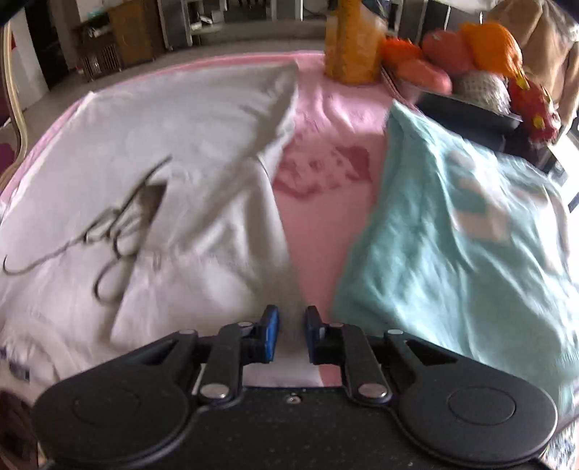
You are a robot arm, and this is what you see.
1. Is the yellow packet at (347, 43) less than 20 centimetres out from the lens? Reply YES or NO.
NO
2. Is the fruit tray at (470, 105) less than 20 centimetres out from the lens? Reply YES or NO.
NO
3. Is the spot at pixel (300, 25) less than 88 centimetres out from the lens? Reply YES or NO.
NO
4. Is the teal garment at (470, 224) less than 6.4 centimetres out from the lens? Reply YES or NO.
NO
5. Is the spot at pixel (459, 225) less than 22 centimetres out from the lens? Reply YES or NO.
YES
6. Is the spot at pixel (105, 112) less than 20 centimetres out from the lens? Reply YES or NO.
NO
